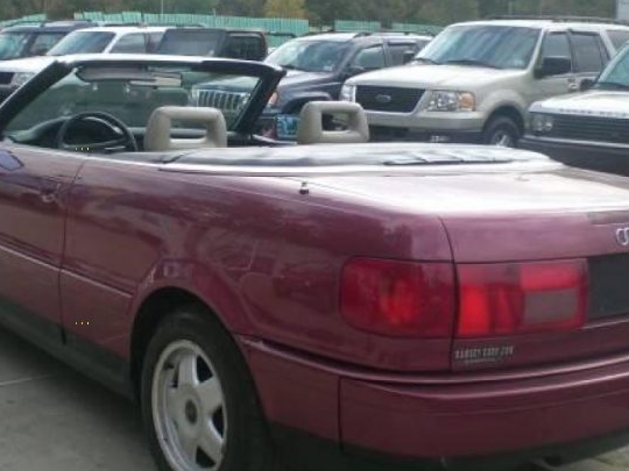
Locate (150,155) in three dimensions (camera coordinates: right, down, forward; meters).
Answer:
(-0.65, -0.32, 4.21)

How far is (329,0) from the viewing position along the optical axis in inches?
2323

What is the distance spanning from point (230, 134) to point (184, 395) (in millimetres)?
2050

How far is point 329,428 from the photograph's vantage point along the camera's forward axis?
9.93 feet

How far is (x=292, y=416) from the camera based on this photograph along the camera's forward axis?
313 centimetres

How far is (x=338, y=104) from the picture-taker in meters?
5.09

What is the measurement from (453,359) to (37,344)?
2.41 meters

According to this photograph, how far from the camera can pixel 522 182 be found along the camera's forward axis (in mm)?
3674

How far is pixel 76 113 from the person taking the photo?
17.0 feet

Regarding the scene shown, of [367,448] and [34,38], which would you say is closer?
[367,448]

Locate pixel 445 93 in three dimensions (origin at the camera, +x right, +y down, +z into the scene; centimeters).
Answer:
(142, -154, 1157)

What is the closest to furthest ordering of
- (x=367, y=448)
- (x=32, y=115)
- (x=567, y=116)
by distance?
(x=367, y=448), (x=32, y=115), (x=567, y=116)

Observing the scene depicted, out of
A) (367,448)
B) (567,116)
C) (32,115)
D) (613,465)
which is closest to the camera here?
(367,448)

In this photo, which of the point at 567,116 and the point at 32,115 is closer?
the point at 32,115

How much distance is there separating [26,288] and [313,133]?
1473mm

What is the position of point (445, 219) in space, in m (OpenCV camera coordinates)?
(0.37, -0.05, 2.99)

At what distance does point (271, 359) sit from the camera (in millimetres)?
3182

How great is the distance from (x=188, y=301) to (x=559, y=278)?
129 cm

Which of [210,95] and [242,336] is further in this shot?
[210,95]

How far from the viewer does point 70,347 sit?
4.38 meters

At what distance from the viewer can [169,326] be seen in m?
3.67

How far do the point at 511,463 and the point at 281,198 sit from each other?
1.05 m

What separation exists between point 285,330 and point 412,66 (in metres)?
9.96
